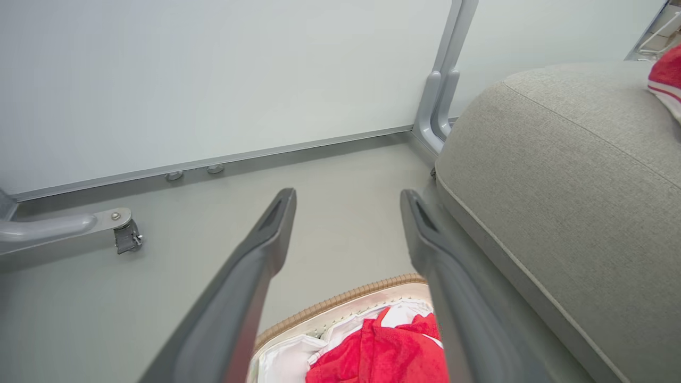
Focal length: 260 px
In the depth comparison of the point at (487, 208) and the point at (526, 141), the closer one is the point at (526, 141).
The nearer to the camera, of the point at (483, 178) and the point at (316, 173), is the point at (483, 178).
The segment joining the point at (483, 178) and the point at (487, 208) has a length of 5 cm.
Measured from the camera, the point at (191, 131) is 53 cm away.
